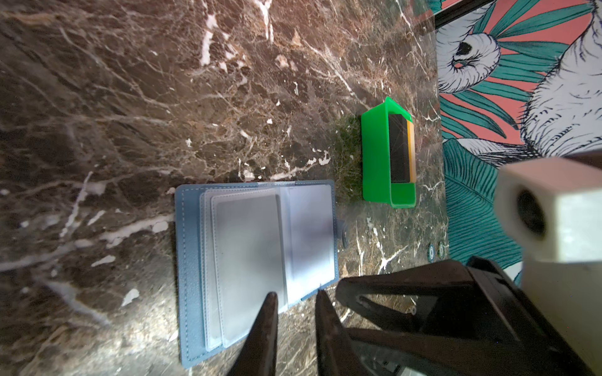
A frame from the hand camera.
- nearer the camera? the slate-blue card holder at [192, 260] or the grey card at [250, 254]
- The slate-blue card holder.
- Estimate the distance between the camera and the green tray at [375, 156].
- Roughly 10.7in.
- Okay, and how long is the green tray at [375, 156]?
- Roughly 5.0in.
